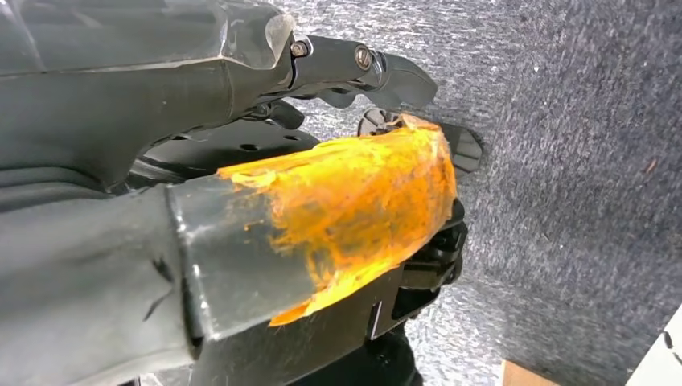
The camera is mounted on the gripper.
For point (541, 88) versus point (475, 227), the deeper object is point (475, 227).
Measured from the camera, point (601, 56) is 46.8 cm away.
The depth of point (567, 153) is 51.8 cm.
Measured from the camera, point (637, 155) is 47.9 cm away.
